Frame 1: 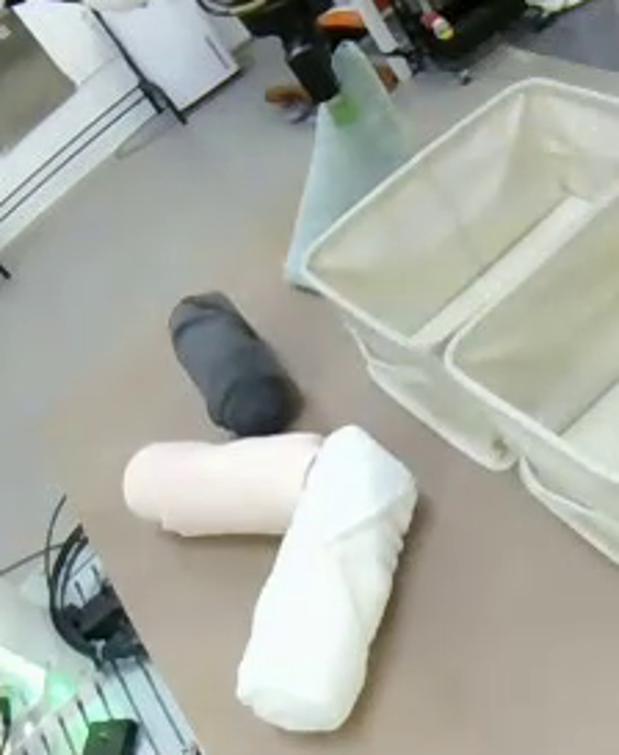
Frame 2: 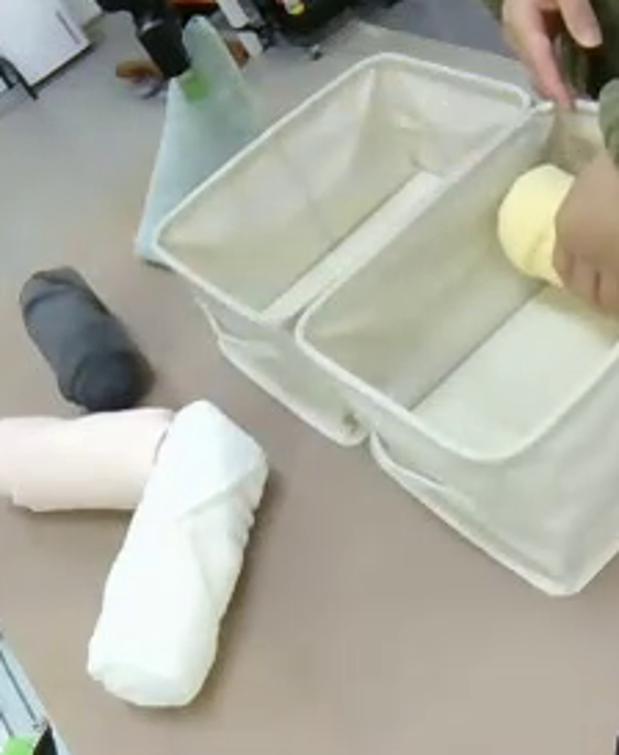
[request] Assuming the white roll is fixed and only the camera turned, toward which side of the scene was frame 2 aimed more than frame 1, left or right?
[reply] Right
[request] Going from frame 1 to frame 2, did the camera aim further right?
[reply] Yes
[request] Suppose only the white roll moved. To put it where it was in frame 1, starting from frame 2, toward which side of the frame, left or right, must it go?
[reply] Right
